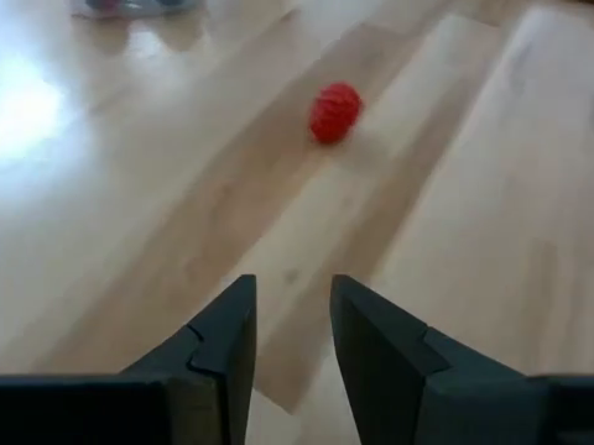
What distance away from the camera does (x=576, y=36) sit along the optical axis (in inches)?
11.07

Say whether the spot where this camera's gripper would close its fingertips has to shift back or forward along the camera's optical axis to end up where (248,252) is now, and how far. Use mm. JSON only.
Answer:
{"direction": "forward", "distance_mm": 43}

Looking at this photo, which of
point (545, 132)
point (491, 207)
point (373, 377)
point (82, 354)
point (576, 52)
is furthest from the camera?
point (576, 52)

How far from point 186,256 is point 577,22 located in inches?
12.35

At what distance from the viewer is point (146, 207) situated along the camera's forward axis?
0.16 metres

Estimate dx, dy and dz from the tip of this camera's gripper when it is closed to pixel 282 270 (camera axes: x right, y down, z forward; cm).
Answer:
(-0.6, -0.2, 4.0)

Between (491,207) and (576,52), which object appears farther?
(576,52)

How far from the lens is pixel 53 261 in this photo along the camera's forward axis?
141mm

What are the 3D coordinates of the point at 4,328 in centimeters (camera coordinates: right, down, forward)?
(-9.7, 3.5, 12.4)

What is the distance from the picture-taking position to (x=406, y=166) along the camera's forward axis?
19.0cm

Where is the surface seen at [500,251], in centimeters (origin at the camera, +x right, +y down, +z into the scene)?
(8.1, 1.2, 16.6)

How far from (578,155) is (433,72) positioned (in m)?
0.09

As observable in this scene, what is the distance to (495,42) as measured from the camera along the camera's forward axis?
26.8 cm

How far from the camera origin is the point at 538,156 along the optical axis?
0.20m

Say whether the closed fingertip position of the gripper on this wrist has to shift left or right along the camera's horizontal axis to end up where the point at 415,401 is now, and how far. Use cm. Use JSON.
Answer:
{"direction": "right", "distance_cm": 1.7}

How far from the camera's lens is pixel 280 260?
0.15 m

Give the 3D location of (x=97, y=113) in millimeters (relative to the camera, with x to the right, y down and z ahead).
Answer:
(-100, -55, 192)

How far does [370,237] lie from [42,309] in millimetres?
123

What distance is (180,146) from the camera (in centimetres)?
18.3

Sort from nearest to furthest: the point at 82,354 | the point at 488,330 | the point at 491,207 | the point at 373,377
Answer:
the point at 373,377, the point at 82,354, the point at 488,330, the point at 491,207

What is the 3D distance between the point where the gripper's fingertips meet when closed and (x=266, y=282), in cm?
3.8

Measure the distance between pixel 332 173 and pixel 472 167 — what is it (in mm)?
67

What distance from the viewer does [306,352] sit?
13.2cm

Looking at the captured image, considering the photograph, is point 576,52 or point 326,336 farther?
point 576,52

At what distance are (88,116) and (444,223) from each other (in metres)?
0.17

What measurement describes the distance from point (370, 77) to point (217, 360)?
207mm
